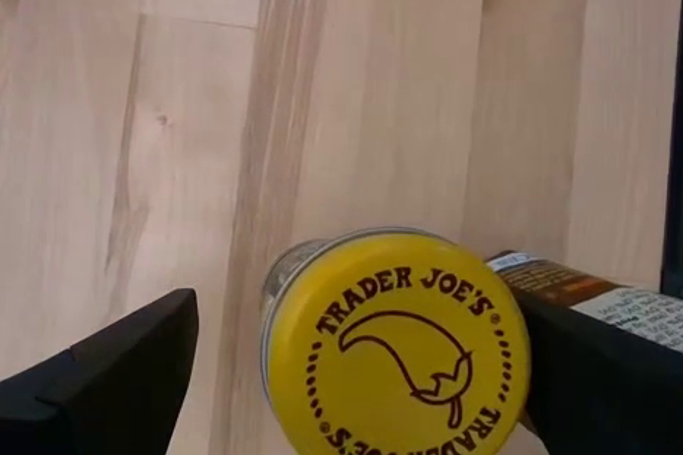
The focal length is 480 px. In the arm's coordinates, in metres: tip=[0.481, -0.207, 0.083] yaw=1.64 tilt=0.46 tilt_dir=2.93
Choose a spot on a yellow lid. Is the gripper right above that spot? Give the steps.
Yellow lid: pixel (398, 348)
Spot straight below the gripper: (340, 314)
Offset right in the picture: about 0.004 m
Offset up in the picture: about -0.004 m
Picture right, in the arm's axes = (cos(yaw), sin(yaw)) = (cos(1.64), sin(1.64)) = (-0.069, 0.998)
Picture up, in the arm's axes = (-sin(yaw), cos(yaw)) = (-0.998, -0.069)
Move = offset right * picture right + offset up * picture up = 0.004 * (-0.069, 0.998) + (-0.004) * (-0.998, -0.069) = (0.004, 0.004) m
Goal = tip + move = (0.481, -0.207) + (0.004, 0.004) = (0.485, -0.203) m
Length of the move = sqrt(0.004^2 + 0.004^2) = 0.006 m
Lined up (within 0.02 m)? 0.006 < 0.02, so yes
